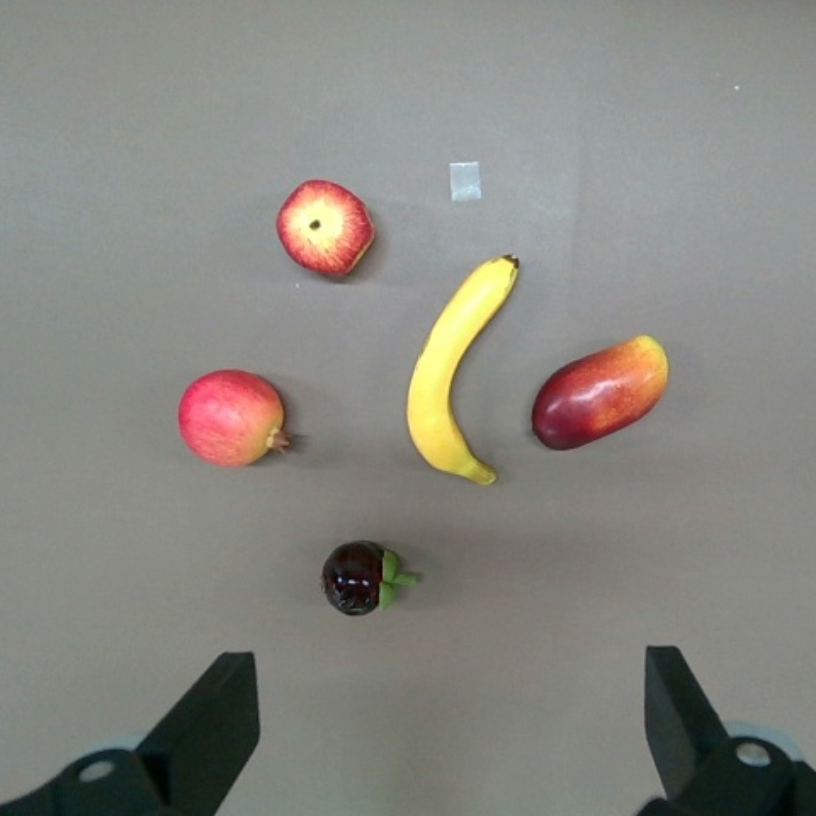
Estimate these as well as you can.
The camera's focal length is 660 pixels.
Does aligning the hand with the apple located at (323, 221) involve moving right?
no

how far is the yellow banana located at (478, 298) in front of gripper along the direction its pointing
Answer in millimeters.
About 361 millimeters along the axis.

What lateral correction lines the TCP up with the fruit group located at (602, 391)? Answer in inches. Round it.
Around 4 inches right.

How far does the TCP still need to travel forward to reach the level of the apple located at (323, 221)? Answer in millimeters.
329 millimeters ahead.

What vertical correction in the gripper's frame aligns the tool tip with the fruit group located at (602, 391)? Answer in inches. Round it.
The gripper should go 2 inches up.

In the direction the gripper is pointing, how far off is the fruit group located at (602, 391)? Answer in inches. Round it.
Approx. 14 inches.

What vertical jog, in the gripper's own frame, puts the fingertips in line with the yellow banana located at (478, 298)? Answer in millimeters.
Move the gripper 122 millimeters up.

